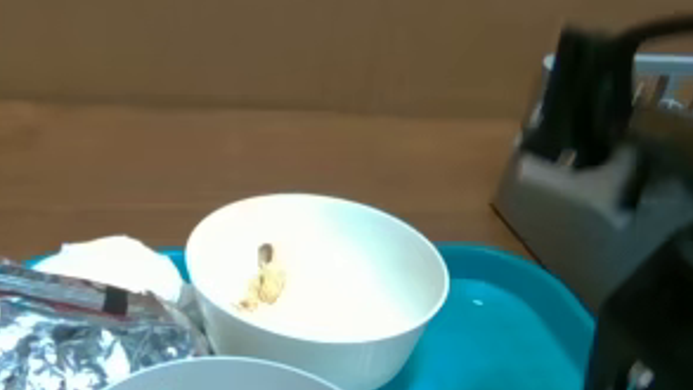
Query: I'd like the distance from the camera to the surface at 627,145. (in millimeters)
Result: Around 231 mm.
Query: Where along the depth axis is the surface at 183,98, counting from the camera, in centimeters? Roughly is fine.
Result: Looks like 61 cm.
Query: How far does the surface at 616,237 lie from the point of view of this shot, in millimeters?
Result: Roughly 417 mm from the viewpoint.
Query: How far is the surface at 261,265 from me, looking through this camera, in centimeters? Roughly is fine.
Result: Around 39 cm.
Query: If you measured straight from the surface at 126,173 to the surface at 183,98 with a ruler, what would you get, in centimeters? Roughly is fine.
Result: 13 cm
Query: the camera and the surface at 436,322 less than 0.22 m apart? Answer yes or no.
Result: no
